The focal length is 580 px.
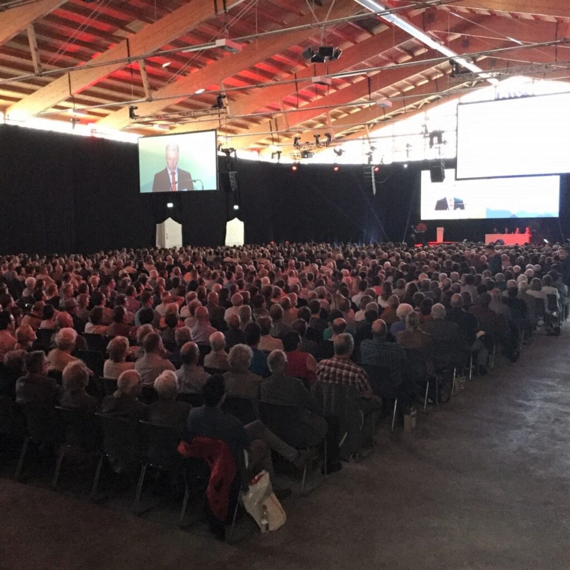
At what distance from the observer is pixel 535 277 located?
34.4 feet

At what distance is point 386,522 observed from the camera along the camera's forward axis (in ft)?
12.4

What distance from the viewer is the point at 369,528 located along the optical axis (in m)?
3.72

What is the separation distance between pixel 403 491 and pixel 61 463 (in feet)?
8.91

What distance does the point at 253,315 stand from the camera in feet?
23.8

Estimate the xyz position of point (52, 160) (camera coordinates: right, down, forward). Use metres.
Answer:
(-7.25, -3.89, 17.92)

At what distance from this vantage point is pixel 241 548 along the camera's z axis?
11.6 feet

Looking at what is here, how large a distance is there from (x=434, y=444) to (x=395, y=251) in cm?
1284

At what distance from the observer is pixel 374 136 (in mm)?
26859

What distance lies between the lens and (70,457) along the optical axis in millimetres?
4922

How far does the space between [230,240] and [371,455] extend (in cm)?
2098

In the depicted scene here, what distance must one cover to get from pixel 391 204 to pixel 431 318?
22.9 m

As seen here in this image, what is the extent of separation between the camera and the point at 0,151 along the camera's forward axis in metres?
16.3

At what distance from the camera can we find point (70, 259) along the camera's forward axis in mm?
14414

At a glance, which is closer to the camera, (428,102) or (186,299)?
(186,299)

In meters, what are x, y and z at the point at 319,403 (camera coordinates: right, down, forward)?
(0.28, 0.96, 4.66)

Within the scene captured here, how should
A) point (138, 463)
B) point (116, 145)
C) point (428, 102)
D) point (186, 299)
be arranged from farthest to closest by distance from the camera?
point (428, 102) > point (116, 145) > point (186, 299) > point (138, 463)

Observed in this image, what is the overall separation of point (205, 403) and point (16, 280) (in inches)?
306

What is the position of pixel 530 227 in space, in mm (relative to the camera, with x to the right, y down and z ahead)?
(10293, -2413, 24109)

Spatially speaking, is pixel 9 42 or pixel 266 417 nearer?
pixel 266 417

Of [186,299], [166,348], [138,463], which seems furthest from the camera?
[186,299]

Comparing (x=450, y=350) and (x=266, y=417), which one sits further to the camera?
(x=450, y=350)

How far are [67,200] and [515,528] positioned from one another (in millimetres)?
17587
